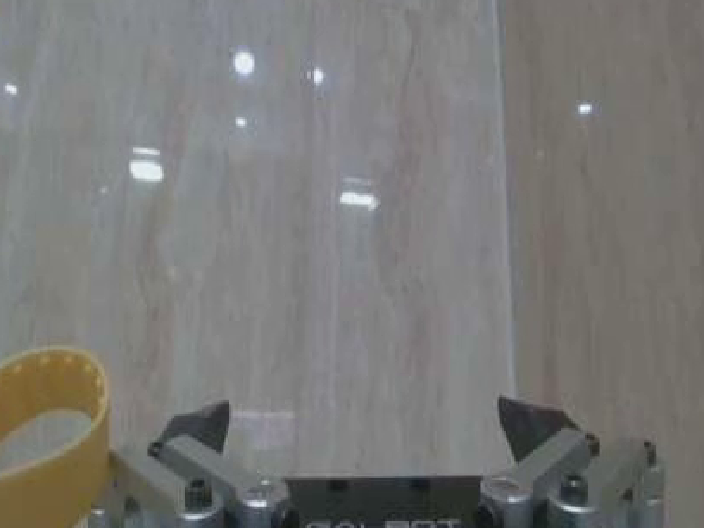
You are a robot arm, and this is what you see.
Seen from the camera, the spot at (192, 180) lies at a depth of 62.9 cm.
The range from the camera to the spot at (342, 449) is 60.0 cm.
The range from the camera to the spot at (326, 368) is 62.0 cm.
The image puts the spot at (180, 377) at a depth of 59.1 cm.
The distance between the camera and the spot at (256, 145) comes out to 65.1 cm.
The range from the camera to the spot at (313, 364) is 61.8 cm.
